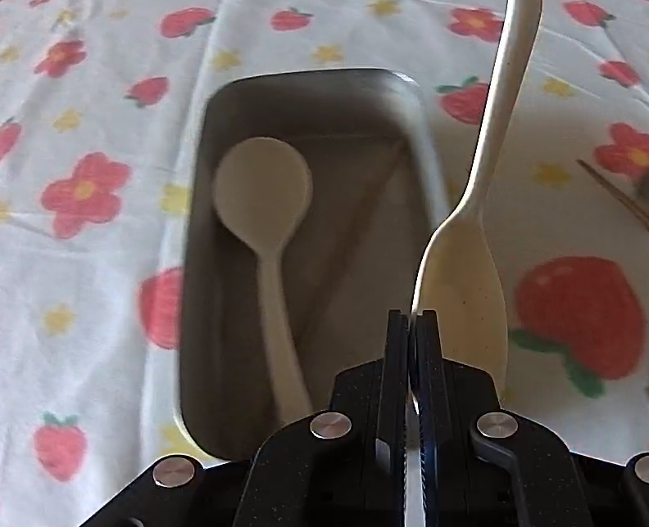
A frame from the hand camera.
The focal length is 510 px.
Question: Looking at this photo, what's the depth of the spot at column 515, row 473?
Answer: ~69 mm.

Question: What's the depth of the spot at column 583, row 352 in this frame?
Answer: ~237 mm.

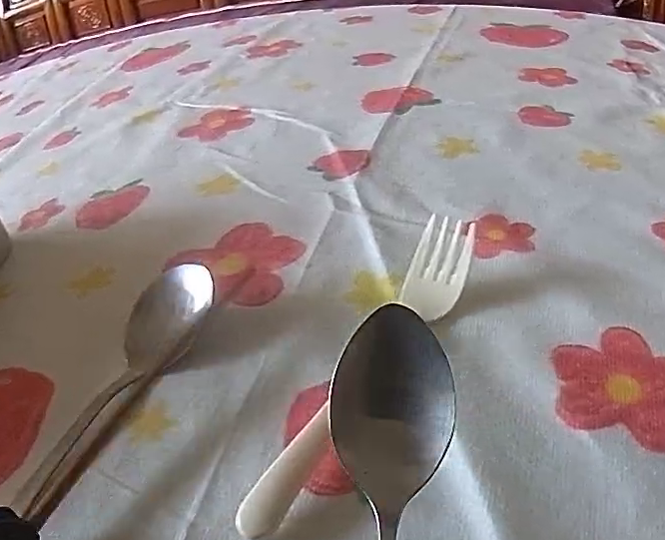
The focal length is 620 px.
Question: Looking at this photo, what's the depth of the spot at column 417, row 49?
Answer: ~509 mm.

Question: What's the depth of the spot at column 54, row 257 in this frame?
Answer: ~336 mm.

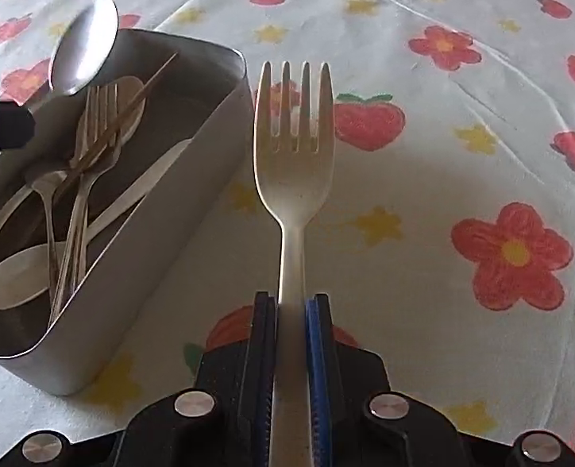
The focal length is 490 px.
Question: Looking at this photo, what's the depth of the spot at column 71, row 197?
Answer: ~266 mm.

Question: What's the depth of the spot at column 390, row 293 in this frame?
Answer: ~237 mm.

